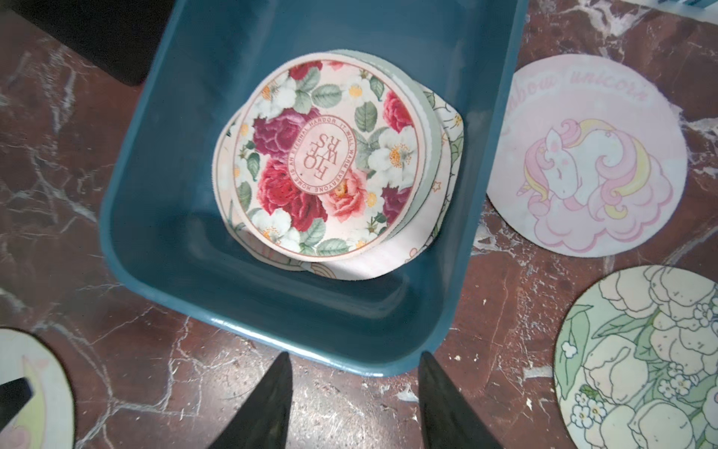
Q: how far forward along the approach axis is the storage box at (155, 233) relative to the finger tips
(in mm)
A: 114mm.
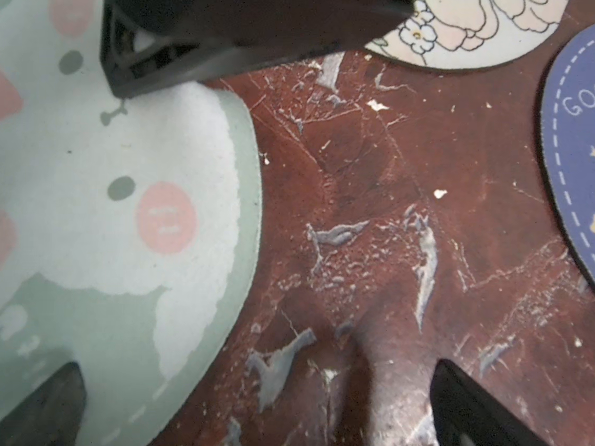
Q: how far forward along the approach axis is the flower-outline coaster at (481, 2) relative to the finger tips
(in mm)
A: 123mm.
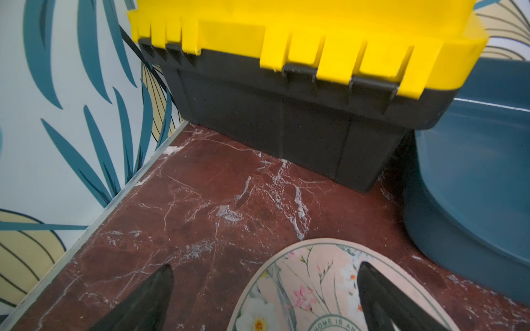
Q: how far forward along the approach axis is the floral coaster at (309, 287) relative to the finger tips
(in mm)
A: 38mm.
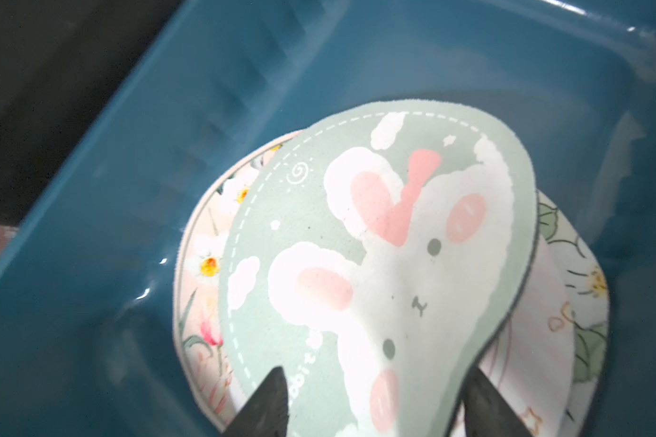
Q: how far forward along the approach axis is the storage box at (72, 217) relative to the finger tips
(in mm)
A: 73mm.
